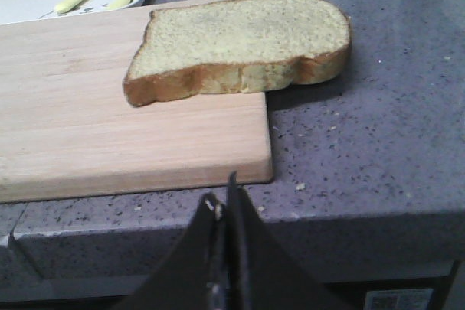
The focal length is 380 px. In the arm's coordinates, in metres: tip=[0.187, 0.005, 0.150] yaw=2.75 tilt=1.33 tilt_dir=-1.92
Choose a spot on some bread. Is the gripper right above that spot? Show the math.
Bread: pixel (239, 42)
Where the gripper would land: (245, 298)
Gap right in the image: about 0.010 m
Gap up in the image: about 0.149 m
Image right, in the arm's axes = (cos(yaw), sin(yaw)) = (cos(2.75), sin(2.75)) = (-0.924, 0.382)
Image up, in the arm's axes = (-sin(yaw), cos(yaw)) = (-0.382, -0.924)
Move = gap right * image right + gap up * image up = 0.010 * (-0.924, 0.382) + 0.149 * (-0.382, -0.924) = (-0.066, -0.134) m
New position = tip + move = (0.187, 0.005) + (-0.066, -0.134) = (0.121, -0.129) m
Length of the move = sqrt((-0.066)^2 + (-0.134)^2) = 0.149 m
Lined up (within 0.02 m)? 0.149 >= 0.02, so no
